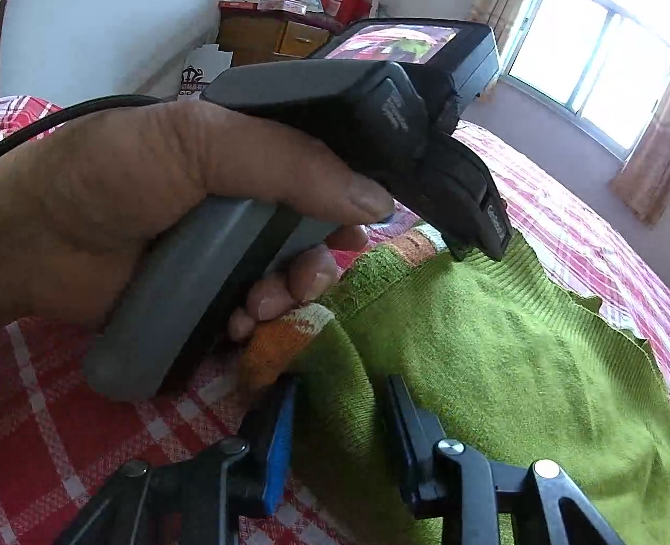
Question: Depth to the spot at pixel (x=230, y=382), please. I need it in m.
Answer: 0.113 m.

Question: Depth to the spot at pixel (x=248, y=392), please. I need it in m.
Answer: 0.111 m.

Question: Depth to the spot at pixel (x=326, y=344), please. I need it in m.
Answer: 0.112 m.

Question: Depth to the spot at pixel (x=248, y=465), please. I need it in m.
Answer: 0.069 m.

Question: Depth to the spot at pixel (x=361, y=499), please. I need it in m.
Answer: 0.085 m.

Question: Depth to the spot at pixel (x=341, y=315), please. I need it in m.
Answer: 0.125 m.

